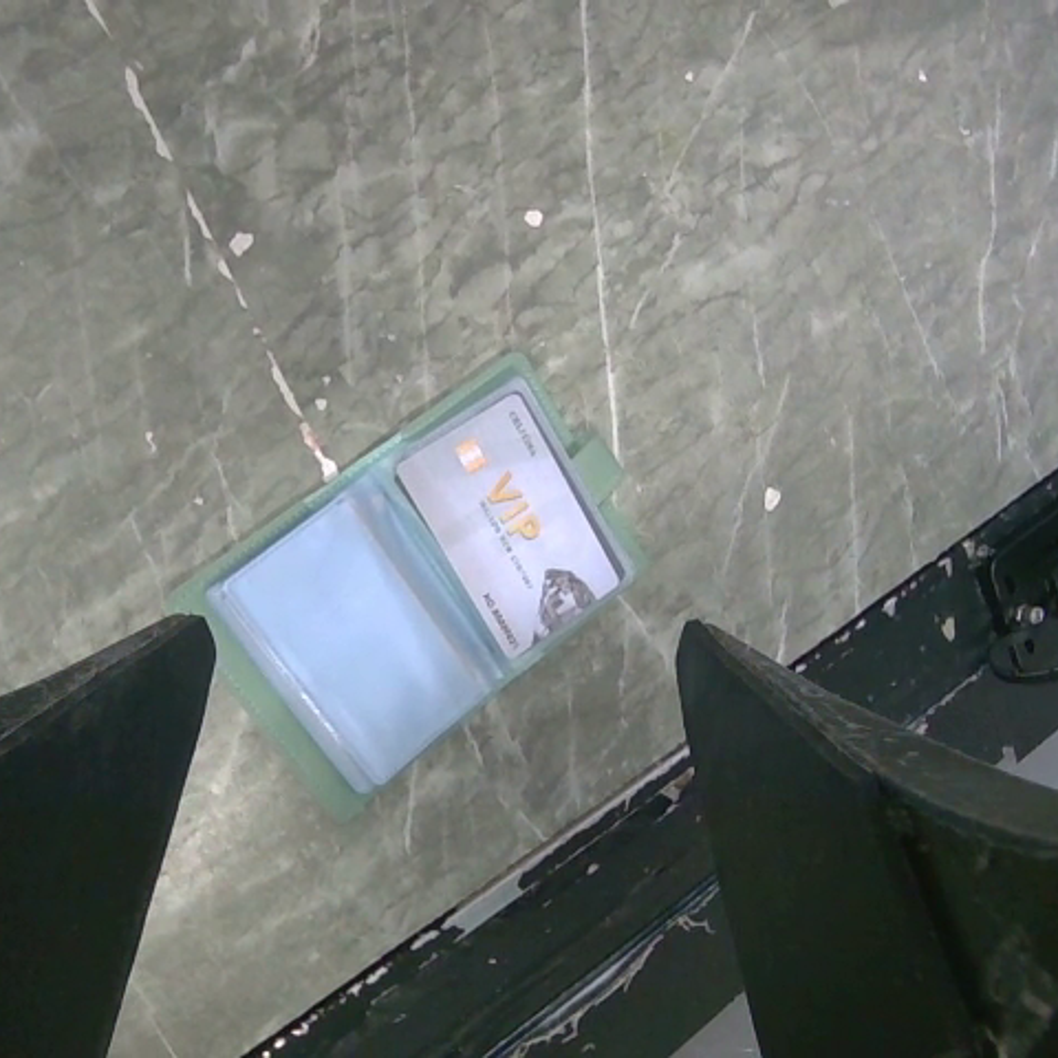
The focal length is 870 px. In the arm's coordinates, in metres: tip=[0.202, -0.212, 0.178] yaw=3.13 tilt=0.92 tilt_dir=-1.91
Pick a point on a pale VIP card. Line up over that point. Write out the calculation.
Pale VIP card: at (490, 490)
Going straight down, the gripper lands at: (306, 582)
Offset right in the image ≈ 0.068 m
Offset up in the image ≈ 0.033 m
Image right, in the arm's axes = (cos(yaw), sin(yaw)) = (cos(3.13), sin(3.13)) = (-1.000, 0.012)
Image up, in the arm's axes = (-sin(yaw), cos(yaw)) = (-0.012, -1.000)
Move = offset right × image right + offset up × image up = 0.068 × (-1.000, 0.012) + 0.033 × (-0.012, -1.000) = (-0.068, -0.032) m
New position = tip + move = (0.202, -0.212) + (-0.068, -0.032) = (0.134, -0.244) m
Distance to move = √((-0.068)² + (-0.032)²) = 0.075 m
Lined up to begin with (within 0.02 m)? 0.075 ≥ 0.02, so no
